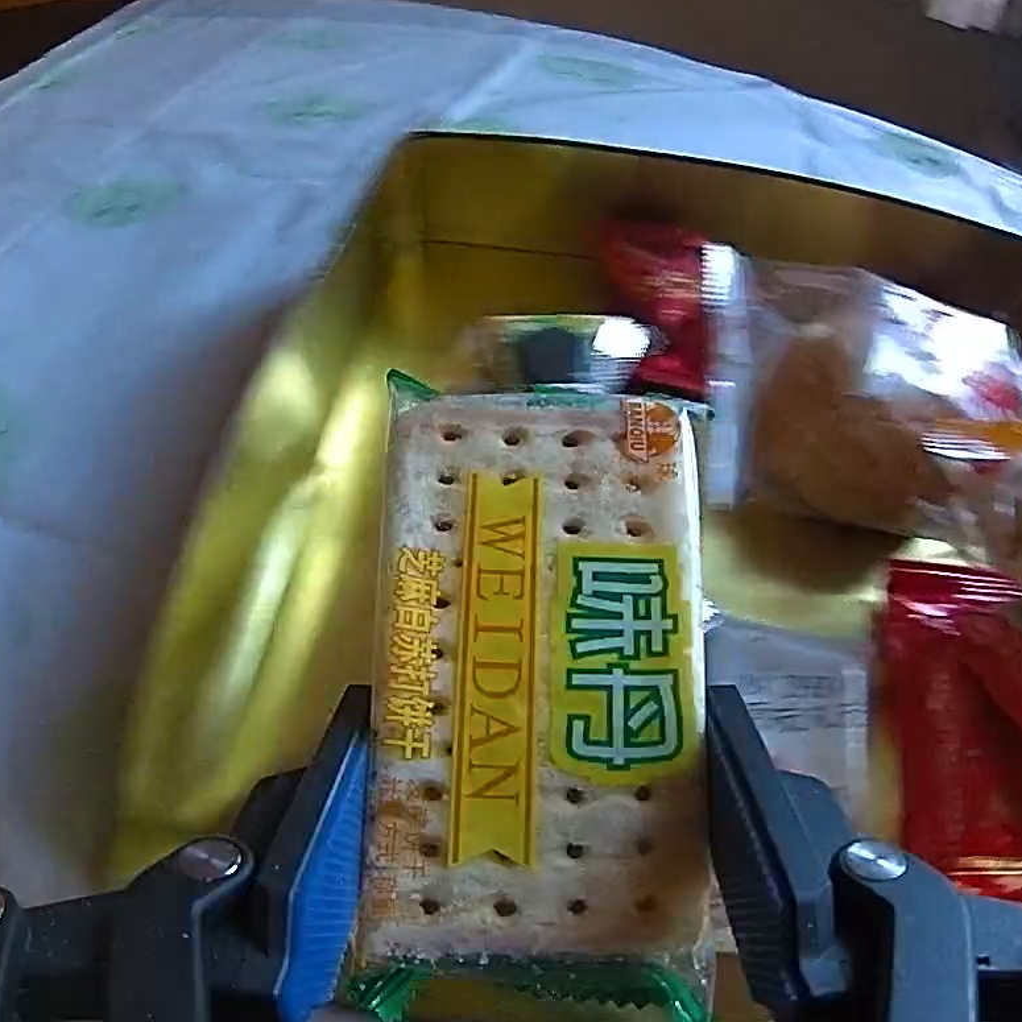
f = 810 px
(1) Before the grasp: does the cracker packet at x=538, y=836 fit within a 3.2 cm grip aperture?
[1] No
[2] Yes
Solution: 1
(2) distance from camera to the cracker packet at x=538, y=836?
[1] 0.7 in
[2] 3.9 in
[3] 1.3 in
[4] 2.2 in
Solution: 2
